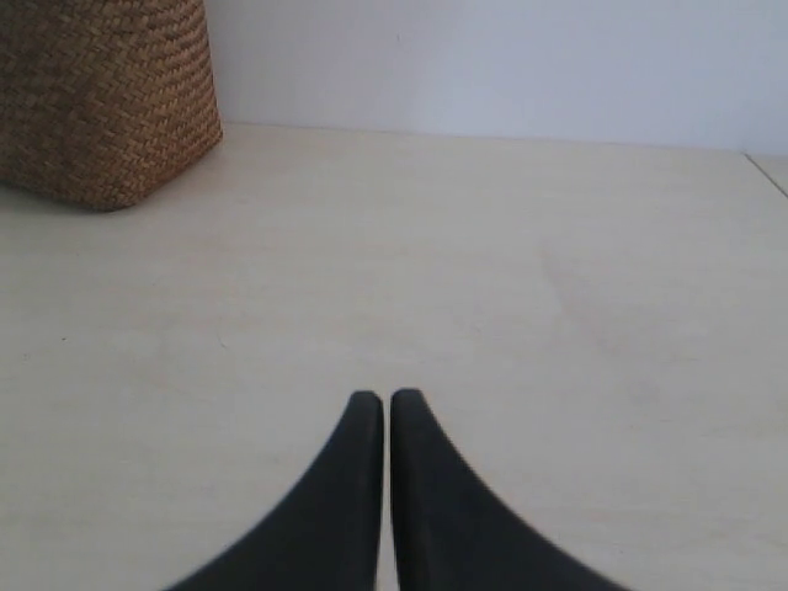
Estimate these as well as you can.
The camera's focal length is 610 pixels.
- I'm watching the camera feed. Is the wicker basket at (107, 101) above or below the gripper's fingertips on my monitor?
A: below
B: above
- B
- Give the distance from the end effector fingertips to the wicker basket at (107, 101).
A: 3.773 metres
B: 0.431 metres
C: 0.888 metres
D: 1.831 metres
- B
